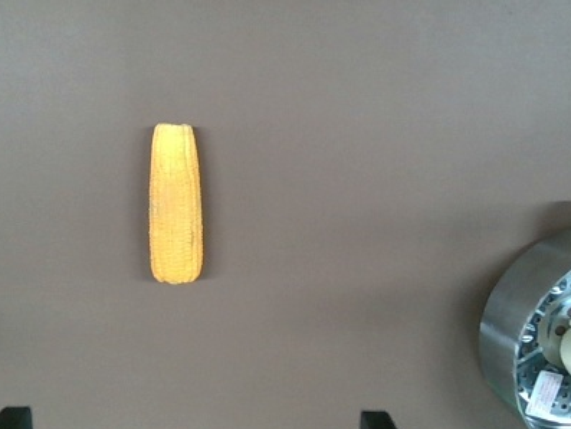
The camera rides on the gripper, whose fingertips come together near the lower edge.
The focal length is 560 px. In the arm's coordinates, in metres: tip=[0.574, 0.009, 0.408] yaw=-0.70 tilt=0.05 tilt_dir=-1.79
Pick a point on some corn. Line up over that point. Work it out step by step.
Corn: pixel (174, 200)
Where the gripper would land: (213, 215)
Error right in the image ≈ -0.036 m
Error up in the image ≈ 0.022 m
Image right, in the arm's axes = (cos(yaw), sin(yaw)) = (cos(-0.70), sin(-0.70)) = (0.765, -0.644)
Image up, in the arm's axes = (-sin(yaw), cos(yaw)) = (0.644, 0.765)
Move = error right × image right + error up × image up = -0.036 × (0.765, -0.644) + 0.022 × (0.644, 0.765) = (-0.013, 0.040) m
Goal = tip + move = (0.574, 0.009) + (-0.013, 0.040) = (0.561, 0.049) m
Distance to move = √((-0.013)² + 0.040²) = 0.042 m
Lined up before moving (within 0.02 m)? 0.042 ≥ 0.02, so no
